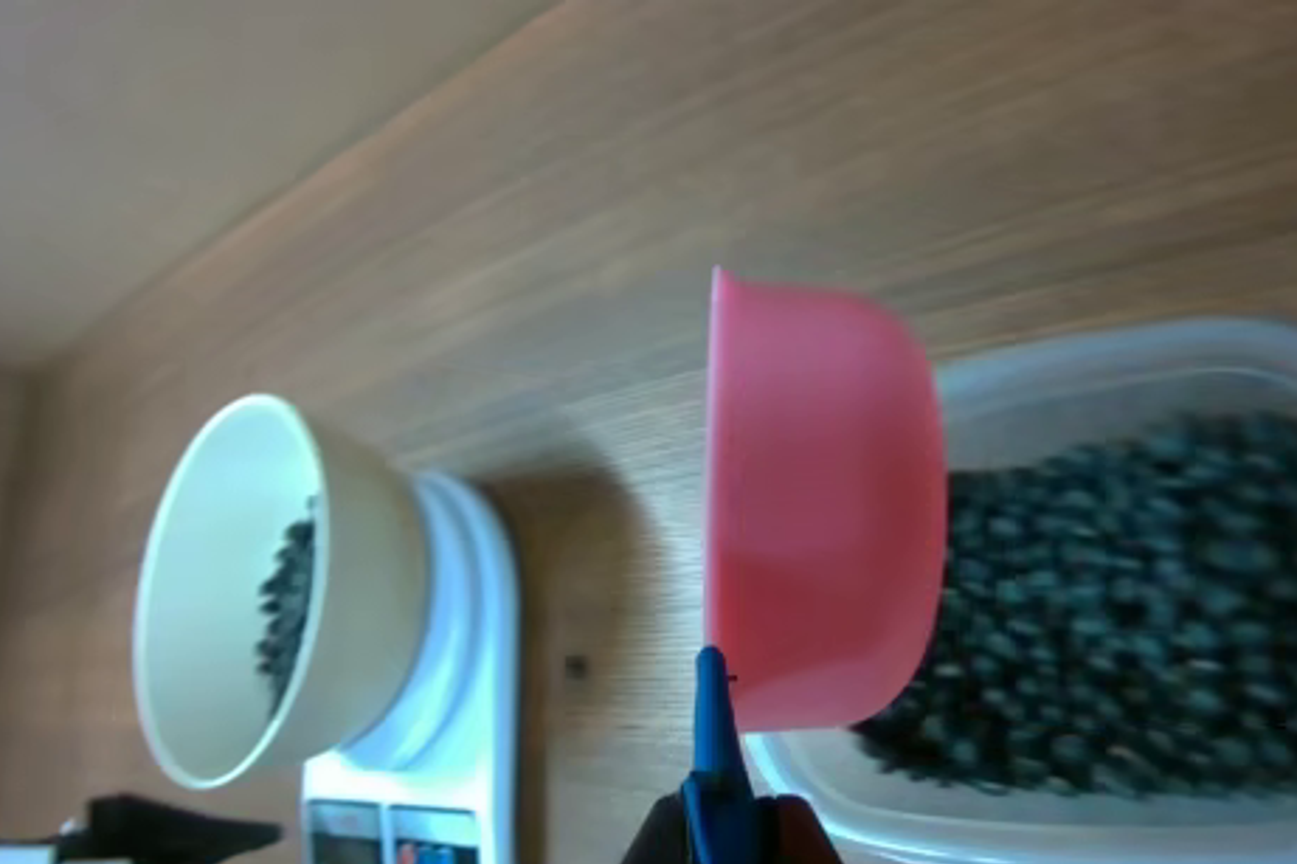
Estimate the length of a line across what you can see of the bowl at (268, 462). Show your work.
Real size ≈ 13.8 cm
Edges: (258, 768), (308, 417)
Size in pixels = √((308 − 258)² + (768 − 417)²) = 355 px
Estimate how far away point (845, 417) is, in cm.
13.1
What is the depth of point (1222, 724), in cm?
21.2
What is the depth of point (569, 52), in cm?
47.1
